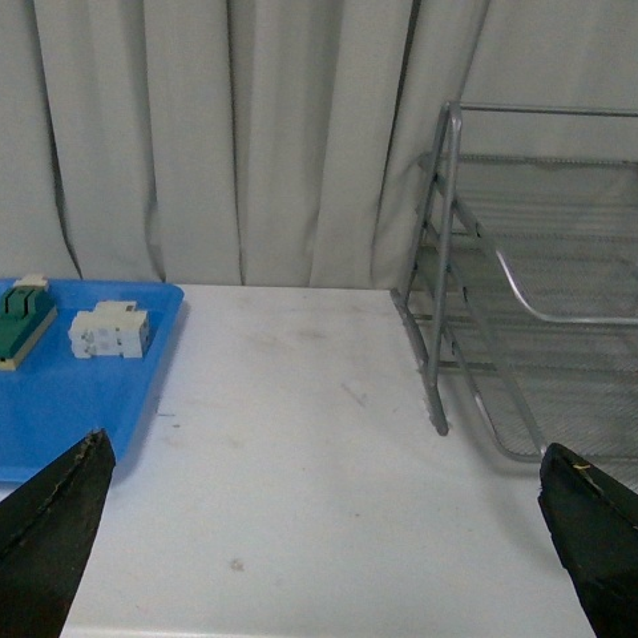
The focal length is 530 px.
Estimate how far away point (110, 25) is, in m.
0.543
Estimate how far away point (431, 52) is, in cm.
55.9
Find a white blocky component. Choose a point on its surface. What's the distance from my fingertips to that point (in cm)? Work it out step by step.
Where the fingertips would meet: pixel (315, 438), depth ≈ 10.2 cm
White blocky component: pixel (112, 331), depth ≈ 57.5 cm
Forward = object depth − fingertip depth = 57.5 − 10.2 = 47.3 cm
Right of the fingertips ≈ -17.9 cm
Down from the fingertips ≈ -1.6 cm
Total distance = √(forward² + right² + down²) = √(47.3² + (-17.9)² + (-1.6)²) = 50.6 cm
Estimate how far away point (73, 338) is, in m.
0.576
